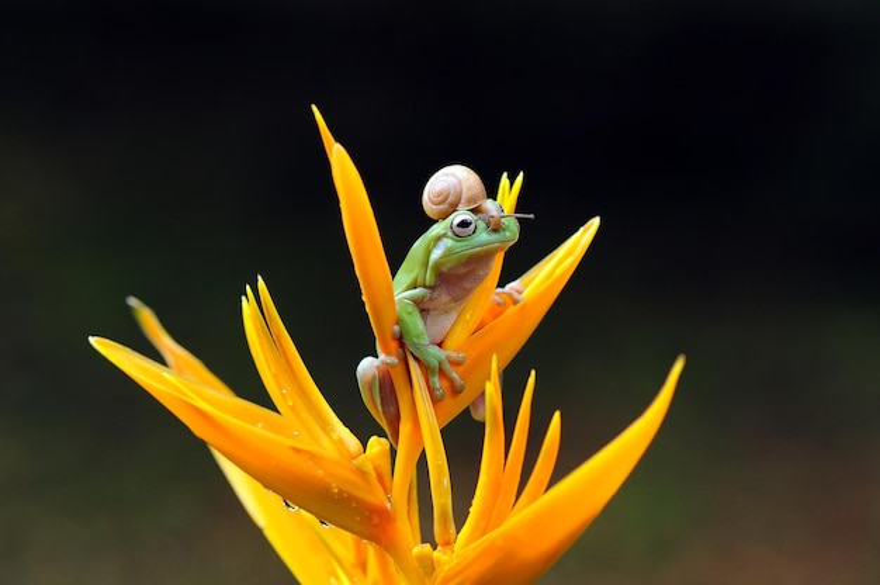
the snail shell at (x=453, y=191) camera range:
39.2 cm.
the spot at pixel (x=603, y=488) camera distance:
35.6 cm.
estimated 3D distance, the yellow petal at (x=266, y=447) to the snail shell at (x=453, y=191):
7.9 cm.
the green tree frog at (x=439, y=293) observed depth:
39.9 cm.
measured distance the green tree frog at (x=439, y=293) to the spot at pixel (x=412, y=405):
3.0 cm.
